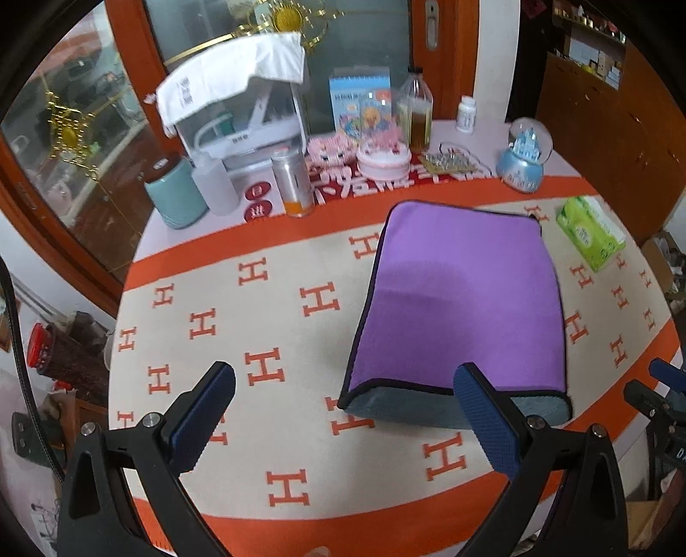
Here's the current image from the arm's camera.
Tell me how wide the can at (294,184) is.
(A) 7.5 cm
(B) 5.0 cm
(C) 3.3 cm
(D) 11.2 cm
(B) 5.0 cm
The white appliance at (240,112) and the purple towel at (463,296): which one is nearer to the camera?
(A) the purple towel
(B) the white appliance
(A) the purple towel
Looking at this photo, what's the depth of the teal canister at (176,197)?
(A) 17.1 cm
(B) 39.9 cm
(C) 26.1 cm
(B) 39.9 cm
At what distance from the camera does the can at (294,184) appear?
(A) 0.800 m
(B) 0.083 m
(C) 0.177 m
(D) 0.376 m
(D) 0.376 m
